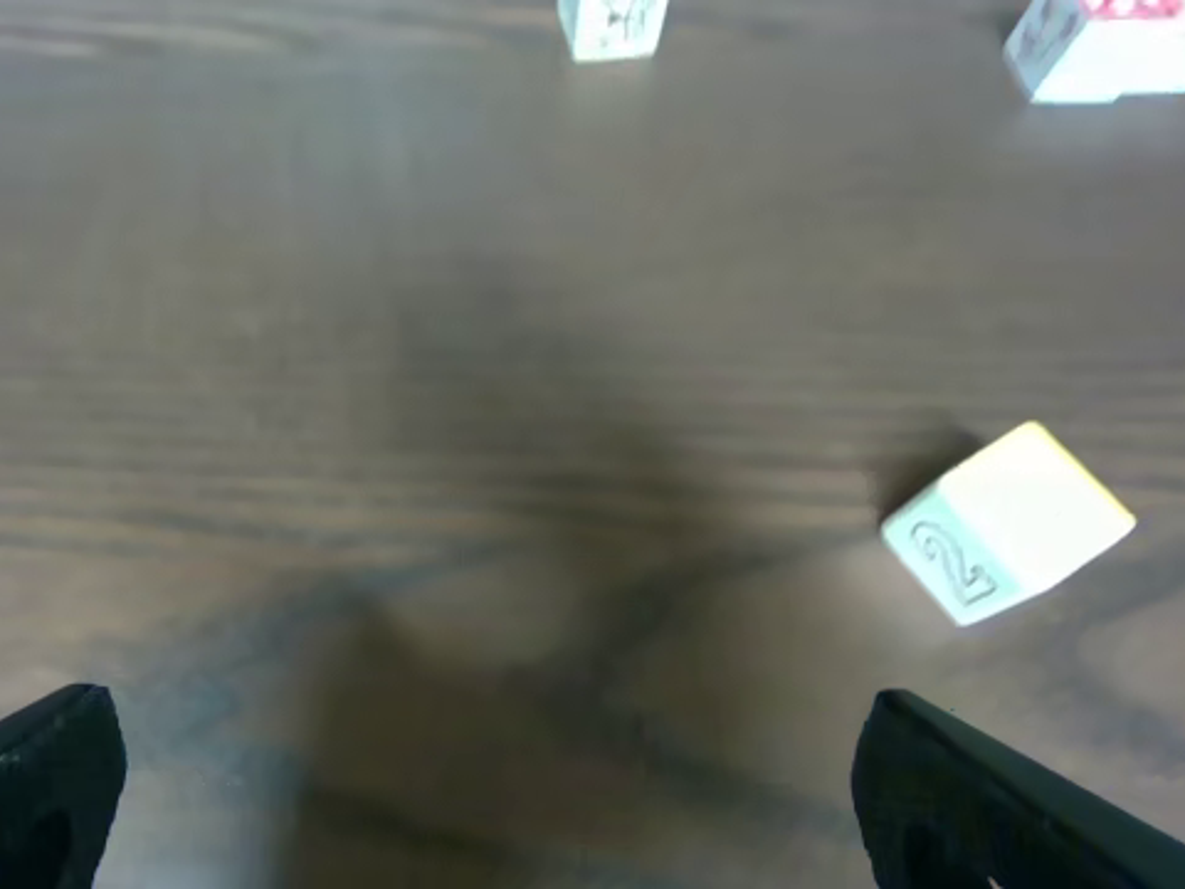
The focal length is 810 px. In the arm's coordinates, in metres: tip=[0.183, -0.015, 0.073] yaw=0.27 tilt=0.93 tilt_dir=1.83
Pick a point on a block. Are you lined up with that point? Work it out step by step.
Block: pixel (1015, 517)
Where the gripper would land if it went straight down: (469, 788)
Gap right in the image ≈ 0.116 m
Gap up in the image ≈ 0.052 m
Image right, in the arm's axes = (cos(yaw), sin(yaw)) = (cos(0.27), sin(0.27)) = (0.964, 0.267)
Image up, in the arm's axes = (-sin(yaw), cos(yaw)) = (-0.267, 0.964)
Move = gap right × image right + gap up × image up = 0.116 × (0.964, 0.267) + 0.052 × (-0.267, 0.964) = (0.098, 0.081) m
New position = tip + move = (0.183, -0.015) + (0.098, 0.081) = (0.281, 0.066) m
Distance to move = √(0.098² + 0.081²) = 0.127 m
Lined up (within 0.02 m)? 0.127 ≥ 0.02, so no
